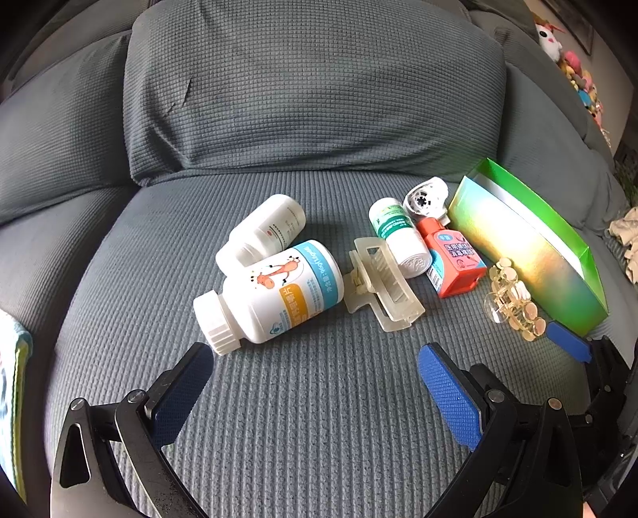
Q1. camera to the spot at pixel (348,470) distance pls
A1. 114 mm

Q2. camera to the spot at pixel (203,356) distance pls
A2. 95 mm

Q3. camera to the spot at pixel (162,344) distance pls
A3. 156 mm

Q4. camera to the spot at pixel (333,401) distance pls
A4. 144 mm

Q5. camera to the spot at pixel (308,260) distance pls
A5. 155 mm

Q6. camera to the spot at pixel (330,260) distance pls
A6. 157 mm

